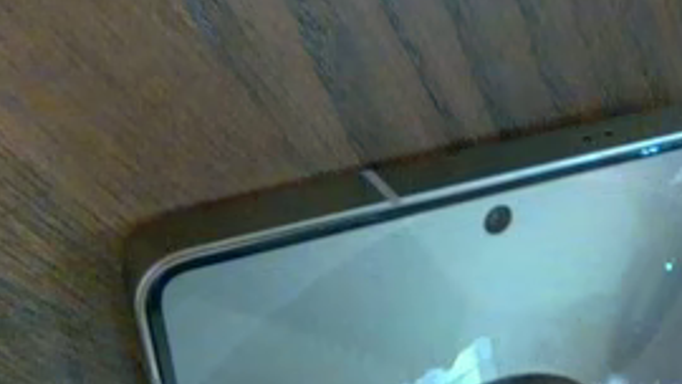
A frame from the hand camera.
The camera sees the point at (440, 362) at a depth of 9.7 centimetres.
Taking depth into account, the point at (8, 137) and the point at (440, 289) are 4.7 centimetres apart.
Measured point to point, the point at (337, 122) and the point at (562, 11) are 2.9 centimetres apart.
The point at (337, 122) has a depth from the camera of 8.7 centimetres.
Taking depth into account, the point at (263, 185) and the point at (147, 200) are 1.2 centimetres apart.
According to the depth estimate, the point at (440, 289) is 9.3 centimetres from the camera.
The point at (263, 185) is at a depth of 8.6 centimetres.
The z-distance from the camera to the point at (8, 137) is 7.4 centimetres.
